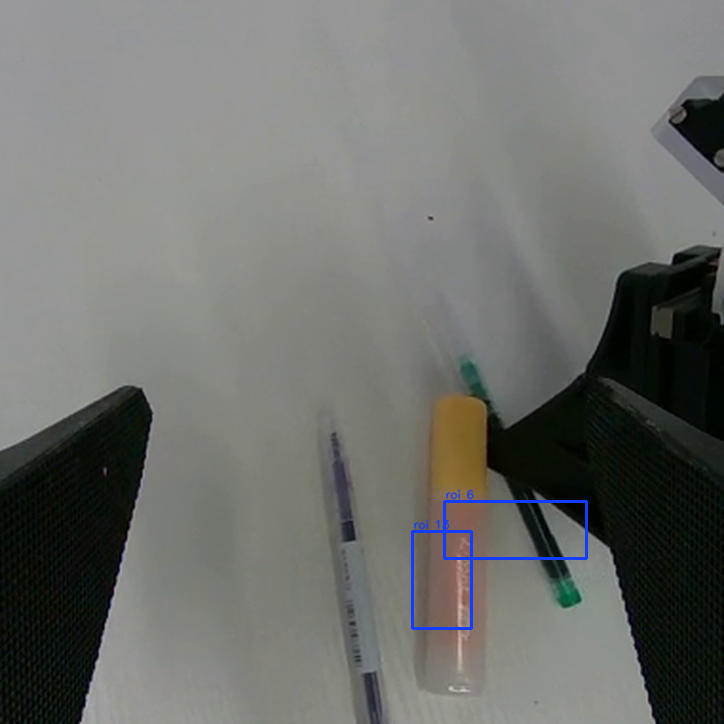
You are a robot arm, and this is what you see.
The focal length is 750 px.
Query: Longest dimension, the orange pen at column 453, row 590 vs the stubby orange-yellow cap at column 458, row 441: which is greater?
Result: The orange pen.
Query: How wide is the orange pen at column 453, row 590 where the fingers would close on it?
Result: 1.0 in.
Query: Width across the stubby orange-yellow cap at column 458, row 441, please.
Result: 0.9 in.
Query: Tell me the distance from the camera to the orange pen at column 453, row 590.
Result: 11.7 in.
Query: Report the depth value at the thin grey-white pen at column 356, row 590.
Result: 11.5 in.
